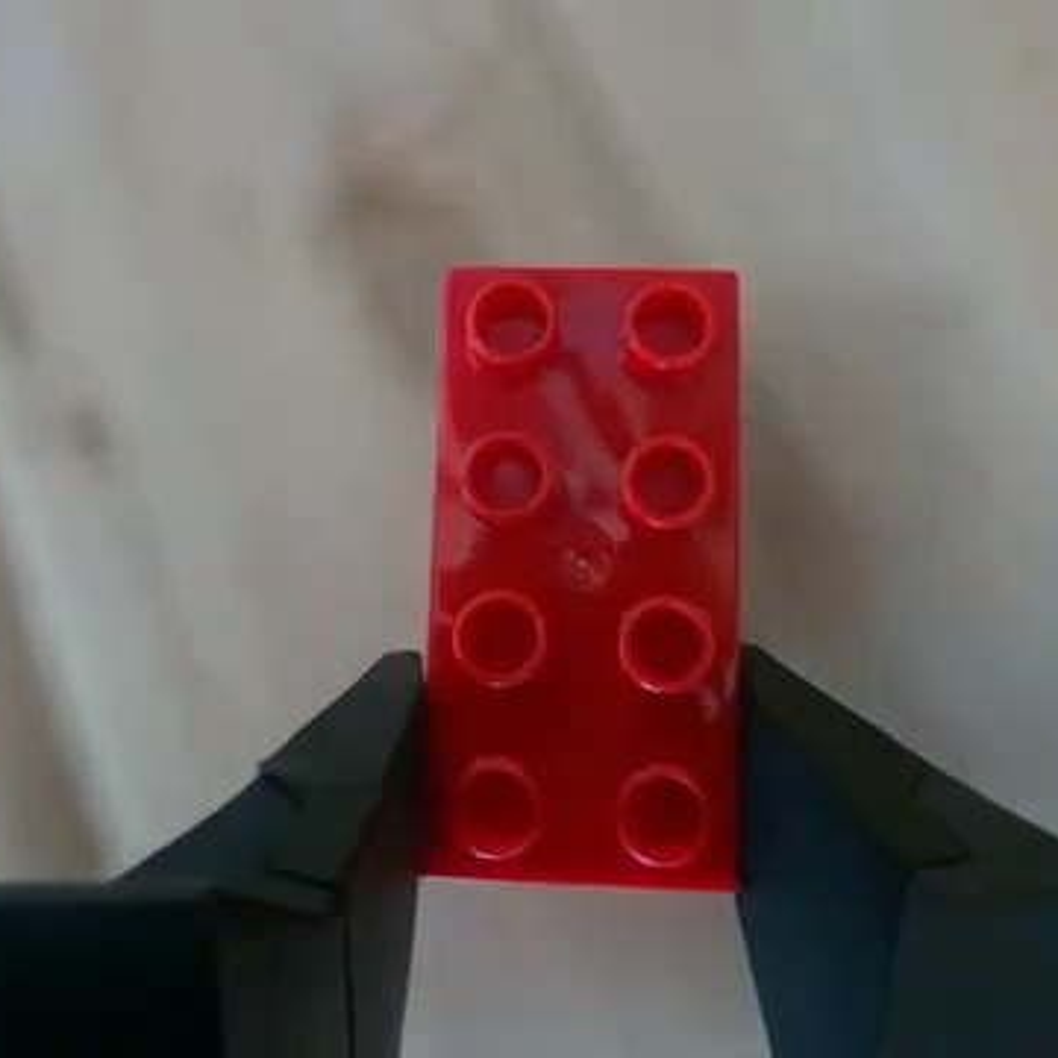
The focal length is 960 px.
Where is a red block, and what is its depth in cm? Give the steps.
Pixel: (583, 545)
Opposite edges: (579, 881), (586, 270)
Size in the image = sqrt((586 - 579)^2 + (881 - 270)^2) = 611 px
True size ≈ 6.2 cm
Depth = focal length * true size / size in the image = 960 * 6.2 / 611 = 9.7 cm
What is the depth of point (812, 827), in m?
0.075
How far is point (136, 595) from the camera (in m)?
0.125
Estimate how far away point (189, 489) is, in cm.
12.6
